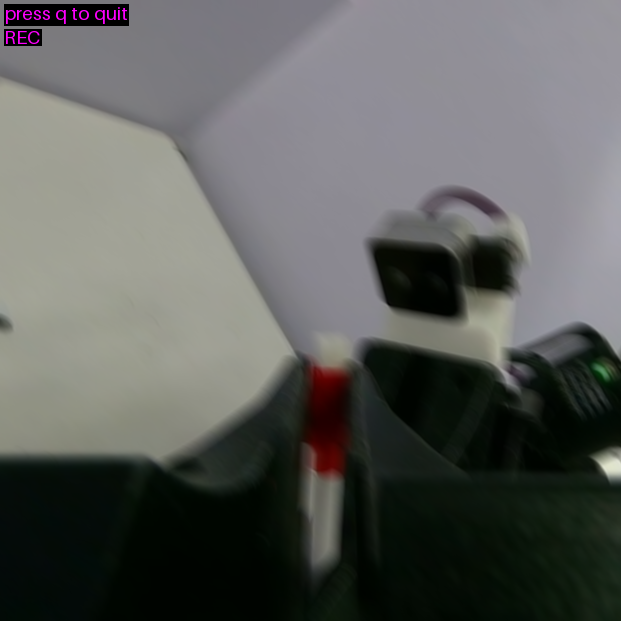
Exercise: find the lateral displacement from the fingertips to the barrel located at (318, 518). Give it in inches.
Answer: left 0.2 in
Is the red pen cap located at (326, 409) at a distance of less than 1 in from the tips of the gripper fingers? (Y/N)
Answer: Y
